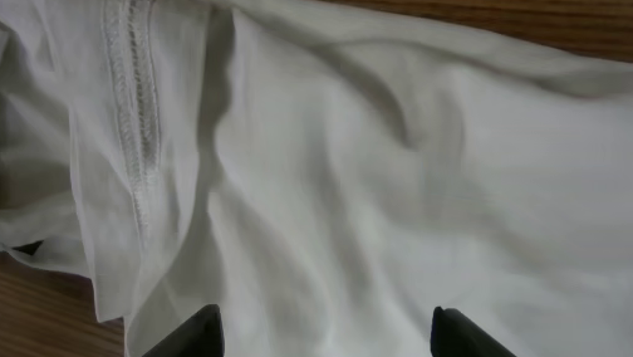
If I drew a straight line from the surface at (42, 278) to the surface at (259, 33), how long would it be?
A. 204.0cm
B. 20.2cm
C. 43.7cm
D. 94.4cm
B.
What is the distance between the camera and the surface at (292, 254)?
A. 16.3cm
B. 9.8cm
A.
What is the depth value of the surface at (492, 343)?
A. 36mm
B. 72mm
B.
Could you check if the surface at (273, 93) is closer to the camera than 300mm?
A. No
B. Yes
B.
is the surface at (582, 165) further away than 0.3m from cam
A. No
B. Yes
A.
